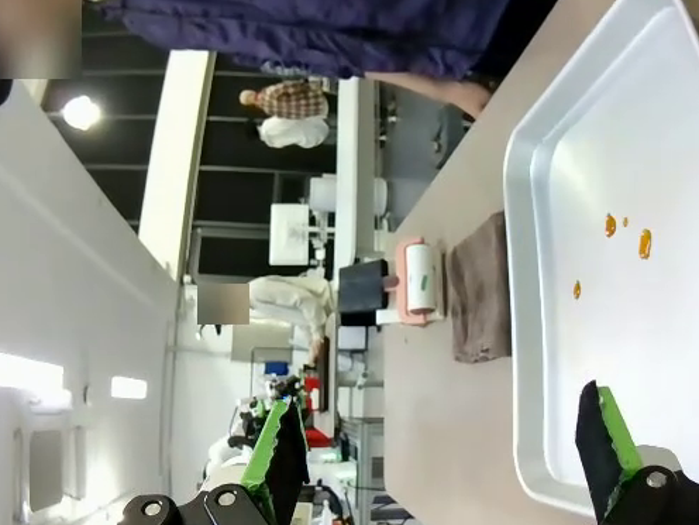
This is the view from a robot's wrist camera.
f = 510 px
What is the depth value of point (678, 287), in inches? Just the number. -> 11.1
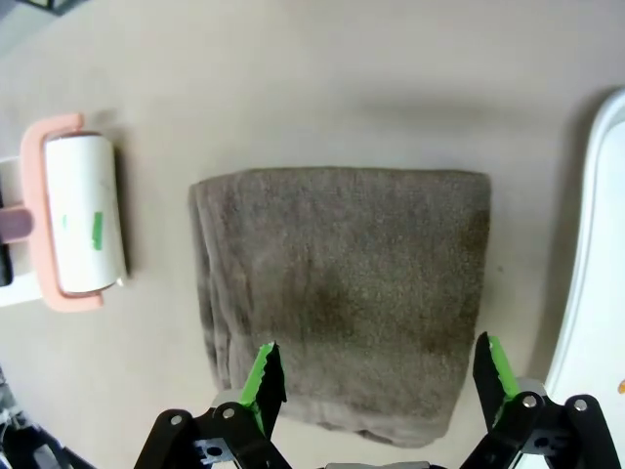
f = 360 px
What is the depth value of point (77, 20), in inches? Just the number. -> 8.7
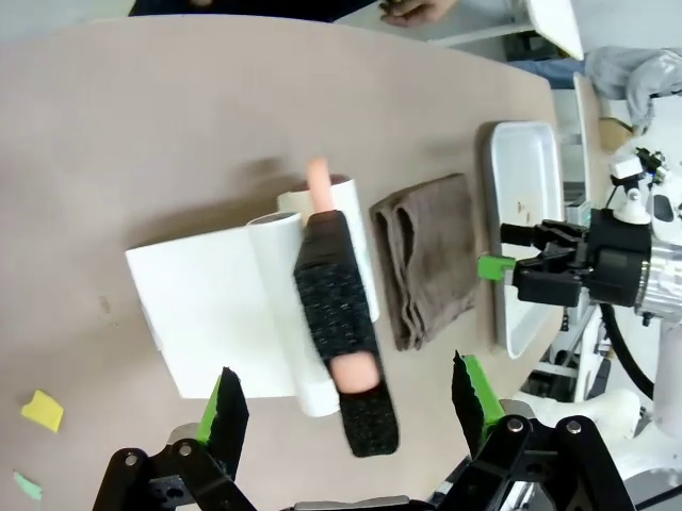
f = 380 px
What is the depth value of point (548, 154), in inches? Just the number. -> 26.6
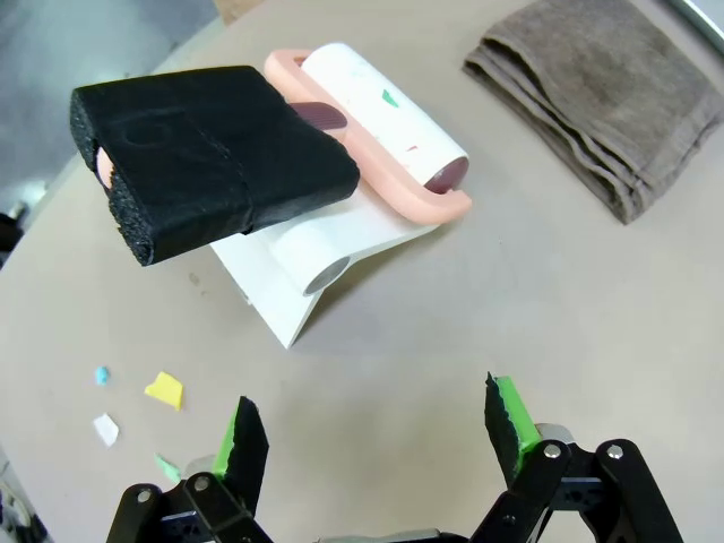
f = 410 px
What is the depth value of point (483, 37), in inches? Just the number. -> 9.0
